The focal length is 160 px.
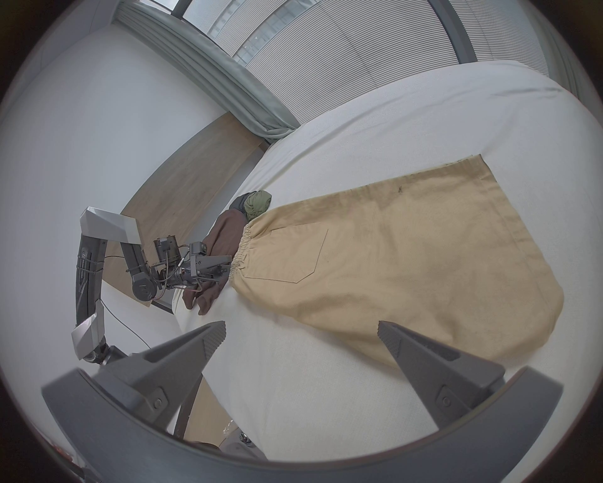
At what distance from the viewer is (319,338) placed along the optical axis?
185mm

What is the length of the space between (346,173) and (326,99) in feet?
3.51

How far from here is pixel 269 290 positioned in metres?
0.24

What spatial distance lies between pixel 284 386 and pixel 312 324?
0.10 meters

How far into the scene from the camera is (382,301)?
0.525ft

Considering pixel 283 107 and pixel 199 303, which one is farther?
pixel 283 107

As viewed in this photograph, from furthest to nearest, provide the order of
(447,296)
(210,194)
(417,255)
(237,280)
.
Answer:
(210,194), (237,280), (417,255), (447,296)

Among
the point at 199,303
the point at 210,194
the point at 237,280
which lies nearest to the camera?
the point at 237,280

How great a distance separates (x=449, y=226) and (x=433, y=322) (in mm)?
112

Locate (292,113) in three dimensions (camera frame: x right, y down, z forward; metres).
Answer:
(-0.064, -1.036, 1.103)

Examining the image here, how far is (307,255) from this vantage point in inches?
9.93

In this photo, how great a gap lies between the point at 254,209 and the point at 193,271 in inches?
11.76

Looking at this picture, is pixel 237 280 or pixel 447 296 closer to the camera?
pixel 447 296

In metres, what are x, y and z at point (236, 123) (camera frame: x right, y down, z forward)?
(-0.513, -0.950, 1.072)

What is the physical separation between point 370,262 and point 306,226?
13.9 centimetres

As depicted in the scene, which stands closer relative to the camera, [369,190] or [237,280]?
[369,190]

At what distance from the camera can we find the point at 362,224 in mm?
238

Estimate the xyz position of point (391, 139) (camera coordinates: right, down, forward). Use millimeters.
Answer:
(211, -239, 310)

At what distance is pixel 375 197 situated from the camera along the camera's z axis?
0.24 m

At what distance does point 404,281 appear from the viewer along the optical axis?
0.16 metres

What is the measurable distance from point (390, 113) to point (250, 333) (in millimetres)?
683

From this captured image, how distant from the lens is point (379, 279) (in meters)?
0.18

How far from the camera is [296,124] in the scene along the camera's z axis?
1.12 meters
